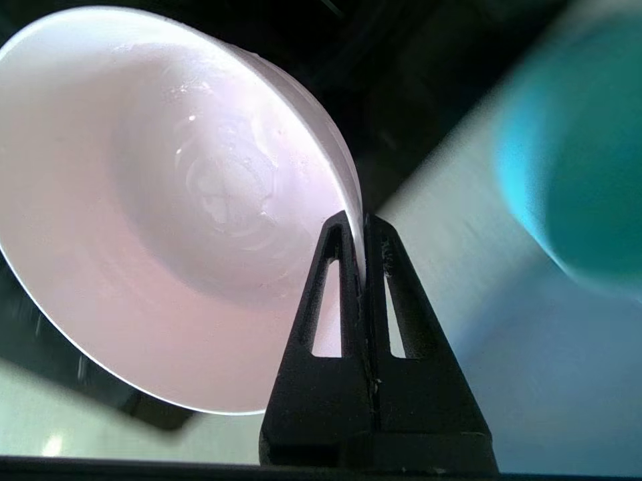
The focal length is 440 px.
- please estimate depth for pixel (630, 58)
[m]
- It's 0.192m away.
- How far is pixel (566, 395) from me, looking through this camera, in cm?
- 30.0cm or so.
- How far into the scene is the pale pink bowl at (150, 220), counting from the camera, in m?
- Looks like 0.191m.
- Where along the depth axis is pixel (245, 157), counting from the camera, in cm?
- It's 17.7cm away.
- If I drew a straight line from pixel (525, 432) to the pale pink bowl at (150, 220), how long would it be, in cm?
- roughly 28.5cm
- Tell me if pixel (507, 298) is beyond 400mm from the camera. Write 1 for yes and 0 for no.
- 0
